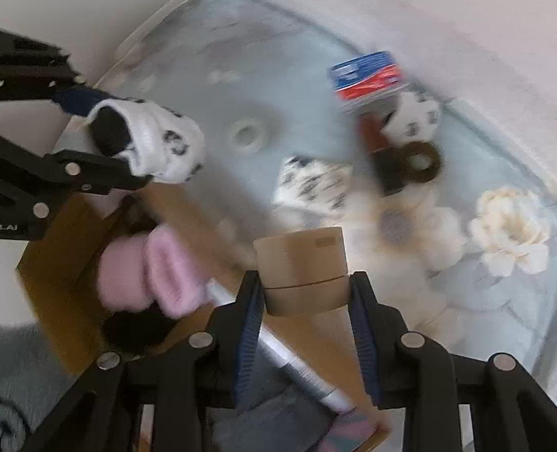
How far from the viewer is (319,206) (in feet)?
0.845

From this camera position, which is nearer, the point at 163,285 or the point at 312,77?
the point at 163,285

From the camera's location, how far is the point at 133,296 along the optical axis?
0.812ft

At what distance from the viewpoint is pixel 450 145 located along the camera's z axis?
263 mm

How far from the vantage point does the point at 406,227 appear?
0.261m

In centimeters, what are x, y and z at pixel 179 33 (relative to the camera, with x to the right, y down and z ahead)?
(-13.8, -25.3, 34.5)

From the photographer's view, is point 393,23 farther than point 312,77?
No

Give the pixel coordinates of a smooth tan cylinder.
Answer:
(303, 271)

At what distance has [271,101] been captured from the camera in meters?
0.303

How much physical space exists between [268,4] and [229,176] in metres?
0.234

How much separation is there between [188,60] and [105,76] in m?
0.129

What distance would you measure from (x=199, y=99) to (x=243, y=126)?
2.68 inches

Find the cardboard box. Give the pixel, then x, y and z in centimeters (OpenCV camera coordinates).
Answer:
(64, 261), at (-21.8, 4.1, 26.1)

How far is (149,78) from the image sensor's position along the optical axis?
339mm

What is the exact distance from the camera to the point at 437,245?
25.3 cm

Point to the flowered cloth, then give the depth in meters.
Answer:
[531, 261], 0.229 meters

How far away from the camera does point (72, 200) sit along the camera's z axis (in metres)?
0.233

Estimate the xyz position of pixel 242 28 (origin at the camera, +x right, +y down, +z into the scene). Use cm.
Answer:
(-4.9, -24.1, 32.7)

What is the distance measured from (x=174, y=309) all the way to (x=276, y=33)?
0.316 metres
